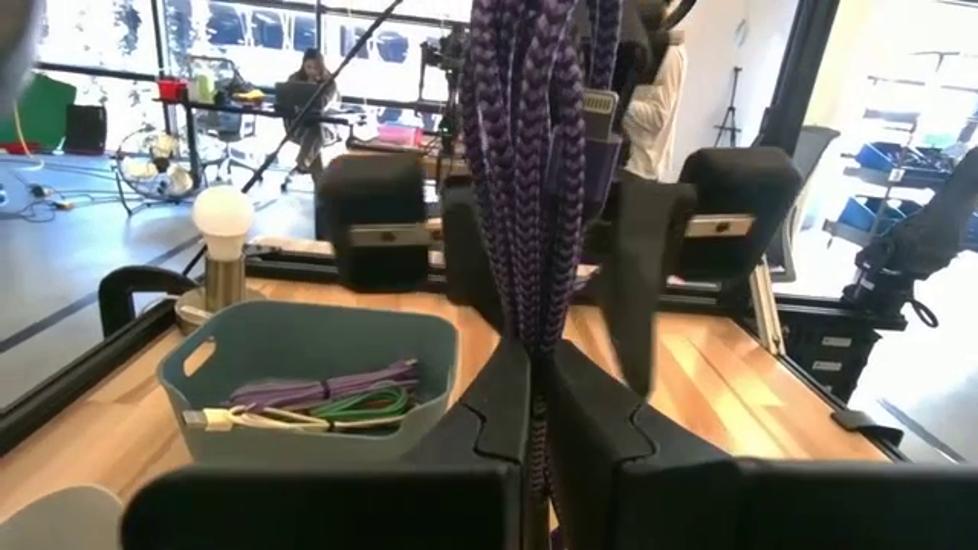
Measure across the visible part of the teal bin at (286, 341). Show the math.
Real size: about 21.5 cm
Edges: (160, 380), (451, 388)
Apparent size = sqrt((451 - 160)^2 + (388 - 380)^2) = 291 px
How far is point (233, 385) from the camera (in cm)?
43.3
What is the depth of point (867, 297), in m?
0.760
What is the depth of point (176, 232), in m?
3.315
